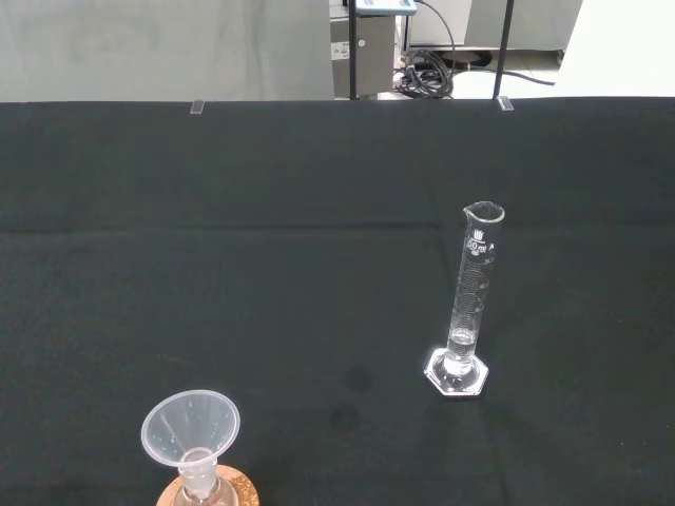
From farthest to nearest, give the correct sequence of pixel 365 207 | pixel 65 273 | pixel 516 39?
pixel 516 39 > pixel 365 207 > pixel 65 273

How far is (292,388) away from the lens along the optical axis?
2.006ft

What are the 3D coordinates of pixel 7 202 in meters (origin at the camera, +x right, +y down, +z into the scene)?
(-0.423, -0.065, 0.827)

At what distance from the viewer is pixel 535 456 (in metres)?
0.562

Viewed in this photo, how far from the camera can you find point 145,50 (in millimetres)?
1679

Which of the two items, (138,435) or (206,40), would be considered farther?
(206,40)

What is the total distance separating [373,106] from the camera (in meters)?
1.034

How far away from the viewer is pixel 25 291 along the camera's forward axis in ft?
2.321

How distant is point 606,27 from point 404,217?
38.82 inches

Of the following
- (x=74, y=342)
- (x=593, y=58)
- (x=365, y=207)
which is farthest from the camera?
(x=593, y=58)

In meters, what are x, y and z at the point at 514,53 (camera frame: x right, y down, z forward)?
(0.795, -0.922, 2.972)

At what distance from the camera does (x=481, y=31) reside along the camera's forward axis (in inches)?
108.15

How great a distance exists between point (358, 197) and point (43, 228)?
39.0 centimetres

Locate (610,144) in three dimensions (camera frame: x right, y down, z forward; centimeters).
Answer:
(39.6, -16.1, 95.5)

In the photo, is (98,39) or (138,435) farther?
(98,39)

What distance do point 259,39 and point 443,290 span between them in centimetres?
122.6

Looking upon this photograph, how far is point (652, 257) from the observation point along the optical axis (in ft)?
2.504

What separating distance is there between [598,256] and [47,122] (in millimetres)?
800

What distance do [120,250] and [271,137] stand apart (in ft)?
0.996

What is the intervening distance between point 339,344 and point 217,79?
1291 millimetres

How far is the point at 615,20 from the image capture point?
1.473 m

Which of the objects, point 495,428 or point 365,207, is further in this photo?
point 365,207

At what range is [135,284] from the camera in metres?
0.718
